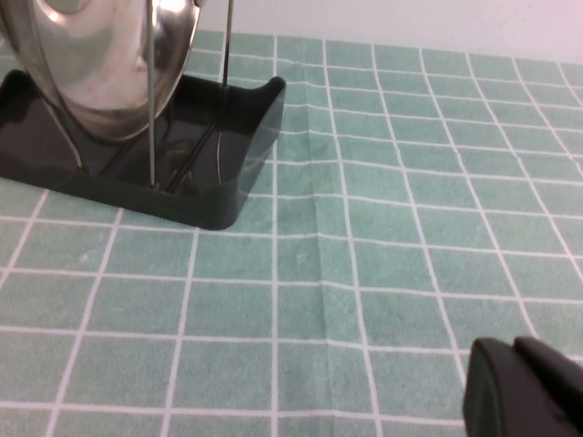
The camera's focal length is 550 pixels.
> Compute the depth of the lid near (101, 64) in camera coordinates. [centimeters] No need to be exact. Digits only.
35
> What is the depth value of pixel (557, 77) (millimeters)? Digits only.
572
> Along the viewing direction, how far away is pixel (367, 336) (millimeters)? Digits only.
307
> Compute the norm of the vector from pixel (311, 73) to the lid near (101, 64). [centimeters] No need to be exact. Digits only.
22
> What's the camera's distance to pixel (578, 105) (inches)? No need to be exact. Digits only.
21
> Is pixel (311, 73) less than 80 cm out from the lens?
Yep
